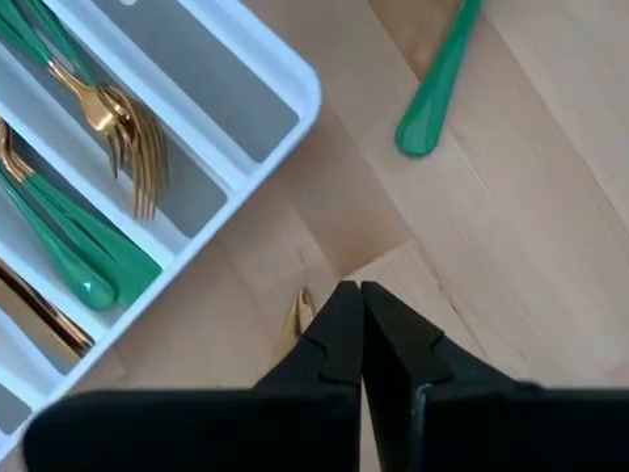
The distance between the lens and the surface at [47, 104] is 25.4 cm.
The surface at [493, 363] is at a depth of 22.6 cm.
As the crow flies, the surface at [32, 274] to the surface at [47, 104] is 10.0 cm.
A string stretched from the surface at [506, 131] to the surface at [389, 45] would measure 7.9 cm.
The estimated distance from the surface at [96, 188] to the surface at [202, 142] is 6.4 cm.
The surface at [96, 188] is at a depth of 23.4 cm.
